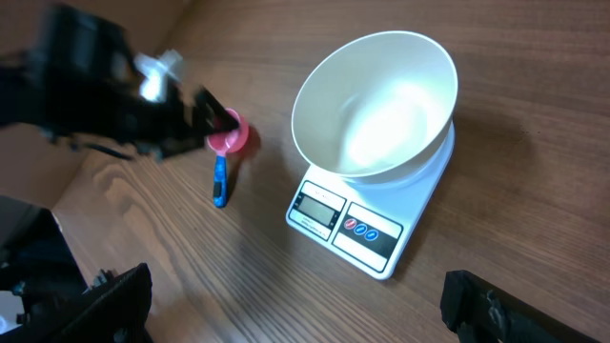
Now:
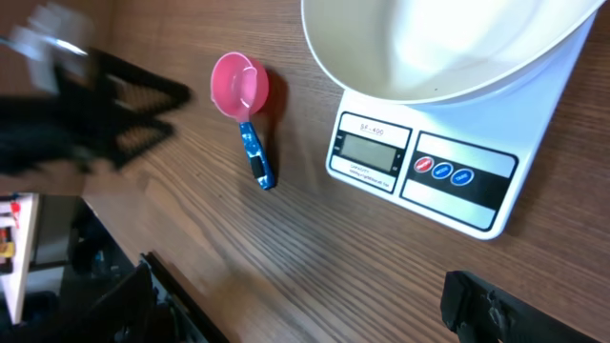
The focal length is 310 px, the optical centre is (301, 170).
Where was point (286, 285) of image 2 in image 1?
[232, 308]
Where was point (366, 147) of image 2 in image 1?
[316, 206]
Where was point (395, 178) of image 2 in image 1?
[330, 231]
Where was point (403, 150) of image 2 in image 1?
[339, 212]
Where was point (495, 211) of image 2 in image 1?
[387, 259]
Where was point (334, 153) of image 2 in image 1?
[293, 207]
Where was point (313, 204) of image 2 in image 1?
[269, 244]
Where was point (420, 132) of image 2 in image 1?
[351, 202]
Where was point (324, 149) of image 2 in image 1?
[286, 201]
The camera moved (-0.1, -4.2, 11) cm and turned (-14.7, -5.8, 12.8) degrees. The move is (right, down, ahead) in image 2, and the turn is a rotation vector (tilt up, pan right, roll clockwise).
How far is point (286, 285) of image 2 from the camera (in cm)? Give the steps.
Same point in image 1: (232, 308)
Lens distortion: small
Corrected for the turn = (232, 308) rotated by (14.7, 5.8, -12.8) degrees = (289, 227)
Shift in y = 227 - 285 = -58 px
Pixels from centre = 227 - 170 = 57 px
Depth = (focal length * move down - pixels from centre * move ahead) / shift = (310 * (-4.2) - 57 * 11) / (-58) = (-1302 - 627) / (-58) = -1929 / (-58) = 33.3 cm
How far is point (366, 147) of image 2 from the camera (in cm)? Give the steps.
Same point in image 1: (316, 206)
Lens distortion: small
Corrected for the turn = (316, 206) rotated by (14.7, 5.8, -12.8) degrees = (347, 119)
Shift in y = 119 - 147 = -28 px
Pixels from centre = 119 - 170 = -51 px
Depth = (focal length * move down - pixels from centre * move ahead) / shift = (310 * (-4.2) - (-51) * 11) / (-28) = (-1302 - (-561)) / (-28) = -741 / (-28) = 26.5 cm
